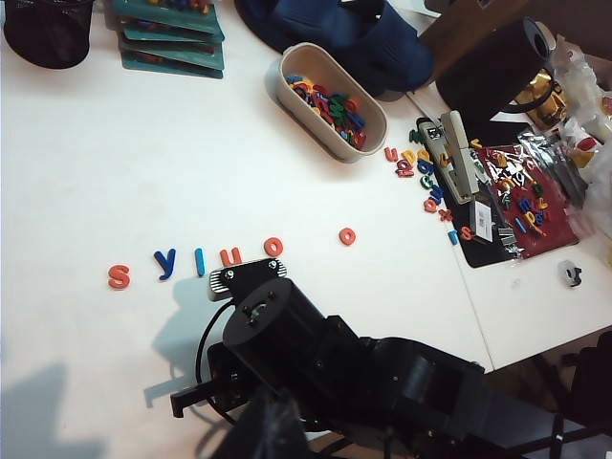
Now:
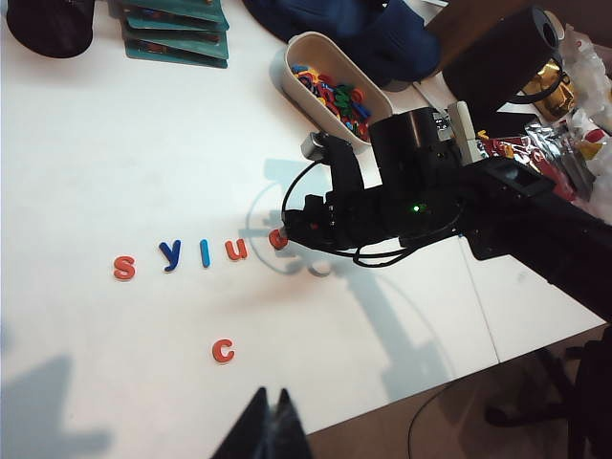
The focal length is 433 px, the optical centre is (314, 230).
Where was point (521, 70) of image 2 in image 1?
[513, 79]
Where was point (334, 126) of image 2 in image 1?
[328, 135]
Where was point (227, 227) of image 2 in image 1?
[221, 236]
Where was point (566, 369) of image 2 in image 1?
[562, 376]
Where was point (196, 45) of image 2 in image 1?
[192, 56]
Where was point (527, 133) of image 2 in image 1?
[520, 141]
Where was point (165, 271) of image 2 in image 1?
[160, 279]
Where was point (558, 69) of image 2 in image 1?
[550, 78]
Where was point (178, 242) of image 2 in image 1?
[173, 251]
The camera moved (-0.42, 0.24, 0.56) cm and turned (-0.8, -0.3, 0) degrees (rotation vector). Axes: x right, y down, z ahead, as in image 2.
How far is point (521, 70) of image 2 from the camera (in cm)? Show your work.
In image 1: (513, 79)
Lens distortion: small
Corrected for the turn = (513, 79) rotated by (0.8, 0.3, 0) degrees = (517, 72)
Disparity in x = 517 - 521 = -4 px, too small to triangulate
Depth ~ 77.8 cm
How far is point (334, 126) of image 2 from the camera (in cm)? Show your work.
In image 1: (328, 135)
Lens distortion: small
Corrected for the turn = (328, 135) rotated by (0.8, 0.3, 0) degrees = (330, 129)
Disparity in x = 330 - 334 = -4 px, too small to triangulate
Depth ~ 62.1 cm
